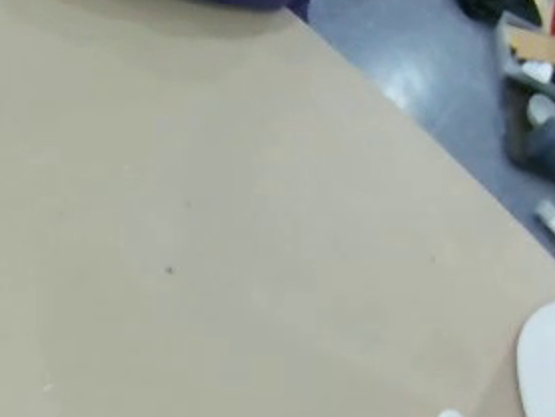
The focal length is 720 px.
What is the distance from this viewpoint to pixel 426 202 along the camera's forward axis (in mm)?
578

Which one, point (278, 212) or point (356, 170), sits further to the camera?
point (356, 170)

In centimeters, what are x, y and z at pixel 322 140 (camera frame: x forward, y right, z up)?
(56.4, 3.6, 5.3)

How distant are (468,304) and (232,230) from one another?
0.198 metres

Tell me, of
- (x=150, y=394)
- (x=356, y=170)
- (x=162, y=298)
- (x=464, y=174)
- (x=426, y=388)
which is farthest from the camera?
(x=464, y=174)

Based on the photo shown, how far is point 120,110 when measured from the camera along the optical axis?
50.9 centimetres

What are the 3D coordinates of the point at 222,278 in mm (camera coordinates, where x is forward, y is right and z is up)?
(485, -36, -47)

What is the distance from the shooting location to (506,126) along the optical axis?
76.99 inches

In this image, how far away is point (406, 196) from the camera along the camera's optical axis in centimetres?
57.3

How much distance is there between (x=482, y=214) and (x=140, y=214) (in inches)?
11.34

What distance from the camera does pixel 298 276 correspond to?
50.8 cm

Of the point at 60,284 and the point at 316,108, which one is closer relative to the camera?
the point at 60,284

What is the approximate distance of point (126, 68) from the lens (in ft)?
1.722

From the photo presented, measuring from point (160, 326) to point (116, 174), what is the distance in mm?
110

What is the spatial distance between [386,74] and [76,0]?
1409 mm

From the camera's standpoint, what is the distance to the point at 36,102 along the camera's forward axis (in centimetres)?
48.7

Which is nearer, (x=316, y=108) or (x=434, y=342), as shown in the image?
(x=434, y=342)

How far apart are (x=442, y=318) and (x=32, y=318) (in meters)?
0.299

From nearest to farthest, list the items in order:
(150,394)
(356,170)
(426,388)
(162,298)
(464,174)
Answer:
(150,394)
(162,298)
(426,388)
(356,170)
(464,174)

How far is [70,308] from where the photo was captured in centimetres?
43.9

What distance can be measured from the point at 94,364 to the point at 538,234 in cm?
162.6

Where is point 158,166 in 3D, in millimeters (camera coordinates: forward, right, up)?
(502, -82, 30)

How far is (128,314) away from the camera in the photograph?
17.78 inches
